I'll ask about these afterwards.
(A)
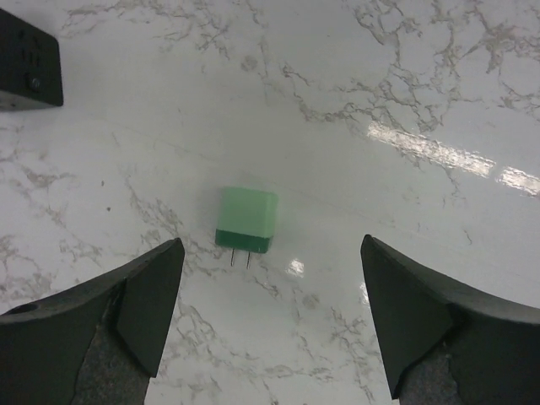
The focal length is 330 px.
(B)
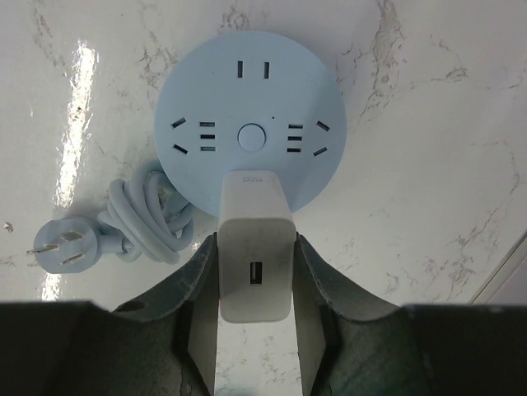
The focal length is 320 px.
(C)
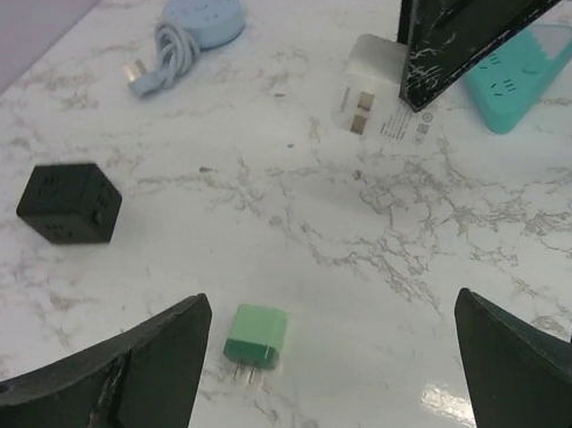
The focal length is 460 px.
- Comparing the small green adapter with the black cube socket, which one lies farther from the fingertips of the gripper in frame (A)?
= black cube socket
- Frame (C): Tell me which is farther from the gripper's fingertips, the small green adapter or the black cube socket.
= black cube socket
